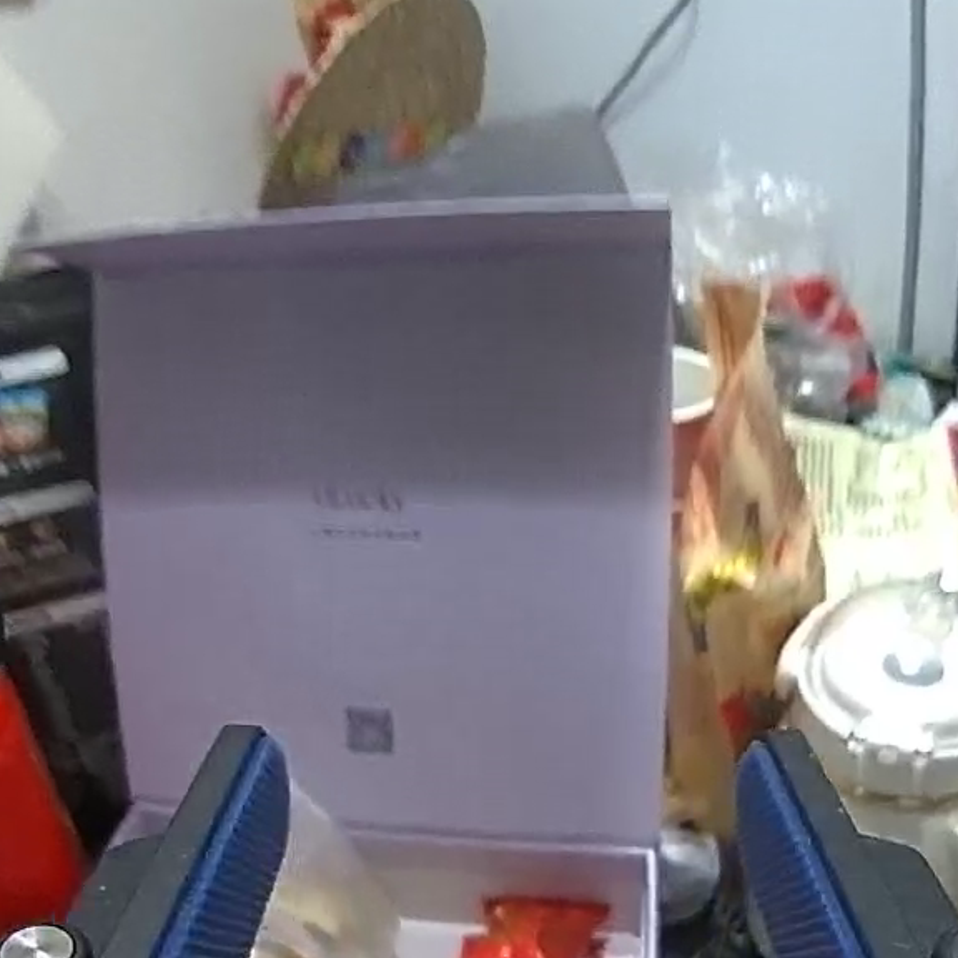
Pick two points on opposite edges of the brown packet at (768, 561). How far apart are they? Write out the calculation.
Real size ≈ 5.5 cm
Edges: (675, 556), (821, 564)
Apparent size = √((821 - 675)² + (564 - 556)²) = 146 px
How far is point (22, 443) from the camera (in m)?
0.38
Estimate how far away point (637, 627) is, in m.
0.36
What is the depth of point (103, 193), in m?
0.67
